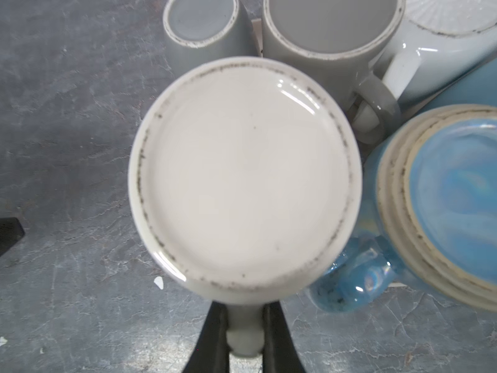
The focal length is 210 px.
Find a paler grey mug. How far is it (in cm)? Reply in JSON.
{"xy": [208, 27], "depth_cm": 13.7}
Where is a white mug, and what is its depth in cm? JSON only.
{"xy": [245, 176], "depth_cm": 7.1}
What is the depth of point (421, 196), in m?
0.09
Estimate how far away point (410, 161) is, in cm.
9.2
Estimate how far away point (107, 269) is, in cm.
22.1
